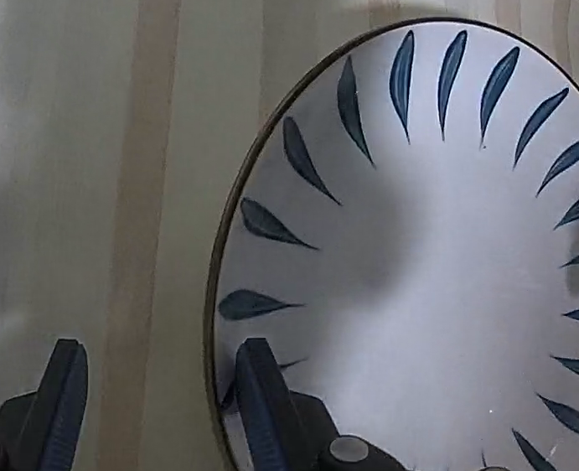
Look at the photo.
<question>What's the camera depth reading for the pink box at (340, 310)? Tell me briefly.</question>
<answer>This image doesn't seem to have a pink box in it.</answer>
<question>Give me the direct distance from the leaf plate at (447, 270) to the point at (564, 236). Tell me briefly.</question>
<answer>They're about 59 mm apart.</answer>
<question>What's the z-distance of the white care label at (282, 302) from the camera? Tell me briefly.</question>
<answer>I can't see the white care label here.</answer>
